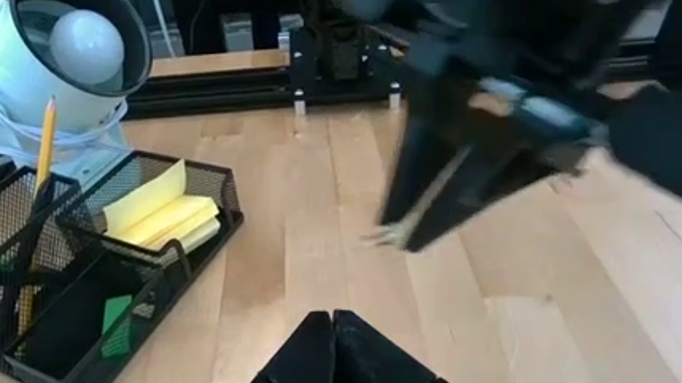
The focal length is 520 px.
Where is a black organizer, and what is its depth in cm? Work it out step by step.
Pixel: (72, 352)
Edges: (4, 184), (164, 315)
Span in the image = √((164 - 4)² + (315 - 184)²) = 207 px
Actual span ≈ 14.1 cm
Distance from the camera = focal length × actual span / span in the image = 520 × 14.1 / 207 = 35.4 cm
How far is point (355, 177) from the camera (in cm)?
48.4
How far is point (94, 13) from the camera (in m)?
0.421
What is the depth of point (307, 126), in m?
0.562
